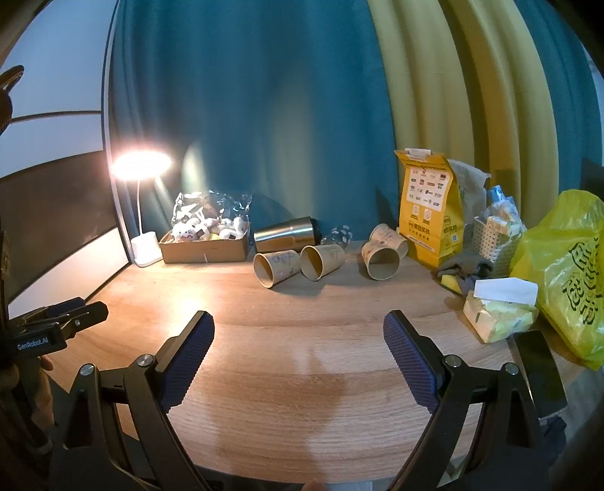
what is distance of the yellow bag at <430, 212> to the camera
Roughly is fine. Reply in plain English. Close to 0.43 m.
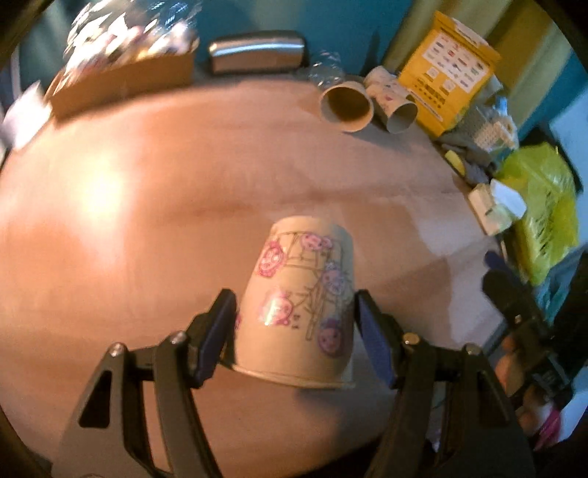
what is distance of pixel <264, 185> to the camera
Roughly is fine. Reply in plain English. Close to 0.22 m.
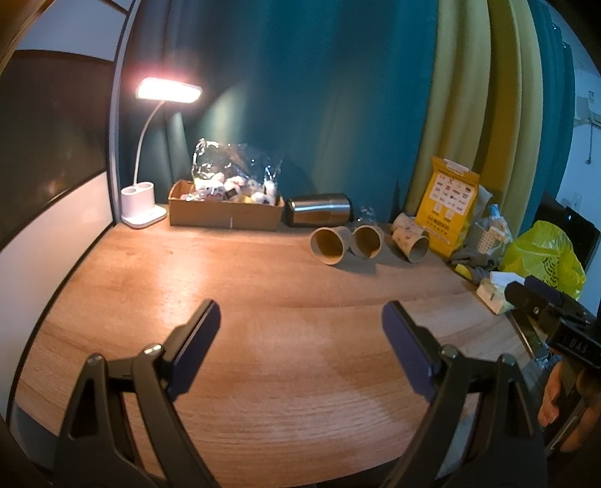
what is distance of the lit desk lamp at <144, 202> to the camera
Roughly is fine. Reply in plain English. Close to 0.44 m.
